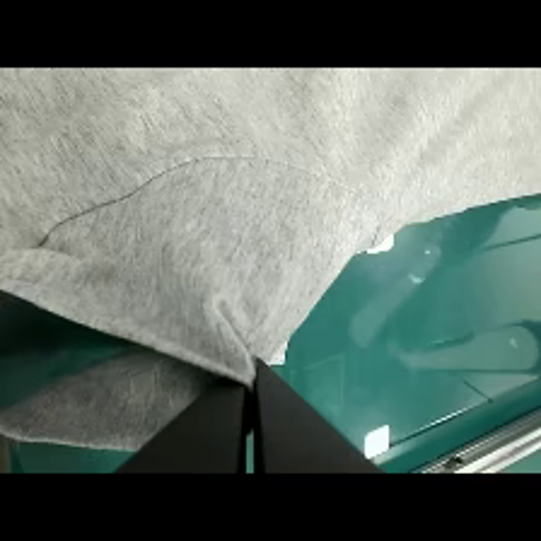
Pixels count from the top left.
If you stretched a string from the spot at (385, 262) straight to the spot at (402, 457), how long would it be in inches?
Answer:
My estimate is 5.8 inches.
Depth of the spot at (469, 223) from the viewer in inches?
Answer:
The spot at (469, 223) sits about 14.6 inches away.
Tell me how far it is between the spot at (534, 336) and the spot at (394, 264). In inches, please.
Answer:
About 6.4 inches, straight-line.
Find the depth of the spot at (385, 262). In inches, please.
Answer:
That's 13.7 inches.
From the camera, how far is the spot at (402, 457) in inches?
Answer:
About 15.9 inches.
